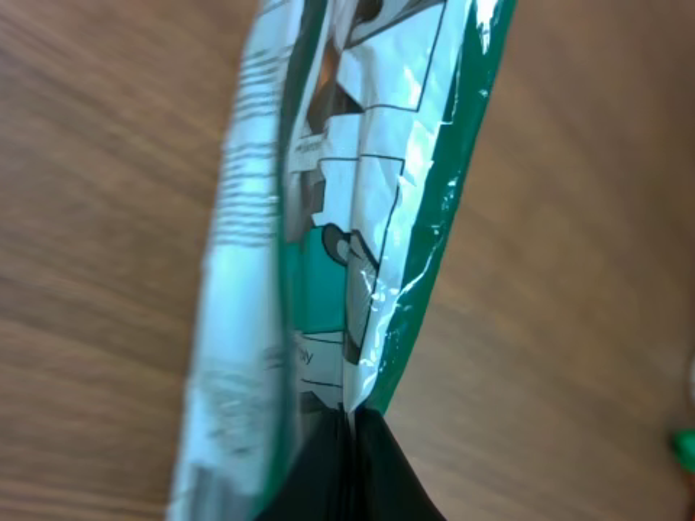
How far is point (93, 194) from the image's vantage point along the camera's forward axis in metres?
0.17

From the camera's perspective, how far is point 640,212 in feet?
1.29

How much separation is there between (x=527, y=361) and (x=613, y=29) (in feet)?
0.86

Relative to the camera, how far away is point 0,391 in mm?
152

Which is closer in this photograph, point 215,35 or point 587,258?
point 215,35

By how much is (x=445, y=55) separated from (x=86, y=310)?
0.14 meters

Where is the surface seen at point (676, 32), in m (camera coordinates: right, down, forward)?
(0.298, -0.206, 0.417)

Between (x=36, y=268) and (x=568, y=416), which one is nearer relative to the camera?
(x=36, y=268)

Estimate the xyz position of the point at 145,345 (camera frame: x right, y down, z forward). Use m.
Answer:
(-0.076, 0.032, 0.176)

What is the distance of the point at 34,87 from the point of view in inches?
6.05

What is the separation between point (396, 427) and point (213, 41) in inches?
7.95

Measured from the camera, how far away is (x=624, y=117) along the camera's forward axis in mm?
371

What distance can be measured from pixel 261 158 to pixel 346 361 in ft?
0.37

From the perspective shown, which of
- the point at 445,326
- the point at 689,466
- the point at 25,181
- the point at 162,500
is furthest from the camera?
the point at 689,466

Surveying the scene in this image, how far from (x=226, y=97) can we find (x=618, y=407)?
385mm

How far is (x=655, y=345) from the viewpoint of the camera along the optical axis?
0.42 m

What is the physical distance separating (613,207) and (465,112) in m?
0.33

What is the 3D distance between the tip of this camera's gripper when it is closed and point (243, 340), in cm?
8.6

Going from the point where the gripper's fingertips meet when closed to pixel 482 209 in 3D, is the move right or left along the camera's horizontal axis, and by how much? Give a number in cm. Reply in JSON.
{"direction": "right", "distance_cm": 8.0}

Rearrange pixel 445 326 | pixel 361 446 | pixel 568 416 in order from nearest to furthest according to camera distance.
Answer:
1. pixel 361 446
2. pixel 445 326
3. pixel 568 416

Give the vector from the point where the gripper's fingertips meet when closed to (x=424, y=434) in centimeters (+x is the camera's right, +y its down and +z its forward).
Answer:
(4.2, 6.2, 16.5)

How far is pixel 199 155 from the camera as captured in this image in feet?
0.61

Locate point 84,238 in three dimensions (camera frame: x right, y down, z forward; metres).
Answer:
(-0.092, -0.008, 0.164)

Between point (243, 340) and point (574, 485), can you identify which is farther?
point (574, 485)

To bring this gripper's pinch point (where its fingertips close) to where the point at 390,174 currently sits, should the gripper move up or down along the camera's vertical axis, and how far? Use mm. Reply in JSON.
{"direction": "up", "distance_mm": 52}

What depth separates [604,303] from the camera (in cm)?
36.5

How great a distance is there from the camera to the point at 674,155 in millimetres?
425
